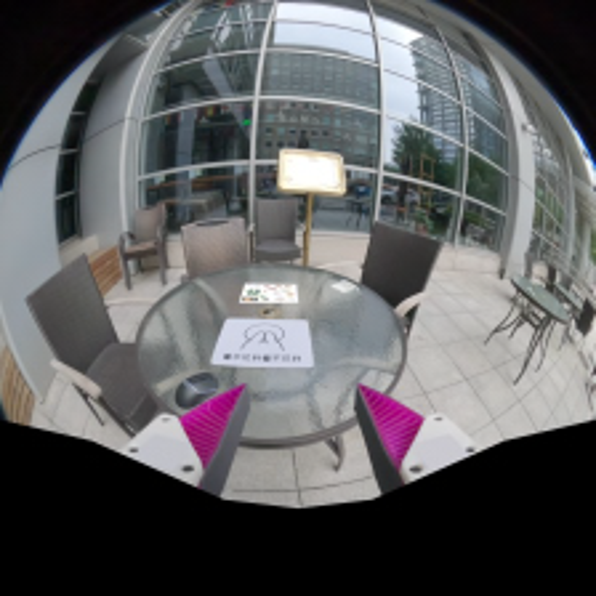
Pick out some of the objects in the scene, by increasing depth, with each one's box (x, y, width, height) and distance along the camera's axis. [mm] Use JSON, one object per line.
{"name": "black computer mouse", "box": [176, 372, 42, 38], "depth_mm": 452}
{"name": "round metal patio table", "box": [136, 263, 271, 203], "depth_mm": 695}
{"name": "small brown object", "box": [261, 306, 21, 13], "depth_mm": 789}
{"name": "colorful printed card", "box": [239, 285, 59, 18], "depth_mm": 898}
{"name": "gold sign stand", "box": [277, 149, 69, 117], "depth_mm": 1331}
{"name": "gray wicker chair", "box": [362, 221, 80, 109], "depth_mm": 1447}
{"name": "gray wicker chair", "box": [181, 218, 69, 64], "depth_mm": 1644}
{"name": "wooden bench", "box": [88, 245, 34, 50], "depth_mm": 2299}
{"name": "gray wicker chair", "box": [120, 202, 48, 88], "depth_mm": 2657}
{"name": "gray wicker chair", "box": [250, 197, 51, 64], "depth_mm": 2912}

